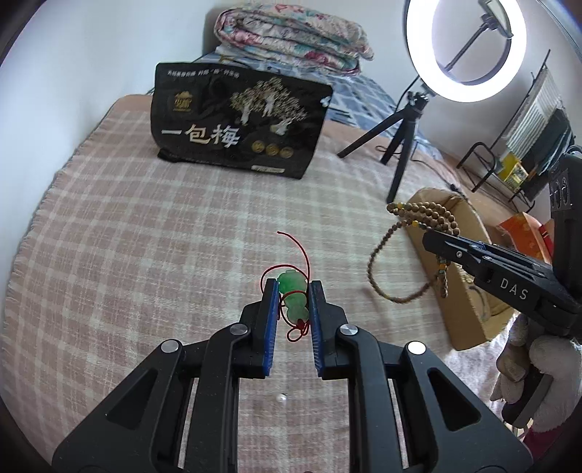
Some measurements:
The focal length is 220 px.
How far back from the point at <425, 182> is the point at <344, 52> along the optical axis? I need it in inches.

~12.4 inches.

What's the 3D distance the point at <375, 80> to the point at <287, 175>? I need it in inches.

~60.9 inches.

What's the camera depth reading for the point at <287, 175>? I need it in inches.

~13.1 inches.

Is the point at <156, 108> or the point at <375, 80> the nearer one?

The point at <156, 108>.

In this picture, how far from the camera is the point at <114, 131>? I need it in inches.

~11.7 inches.

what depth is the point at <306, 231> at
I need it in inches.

~11.2 inches.

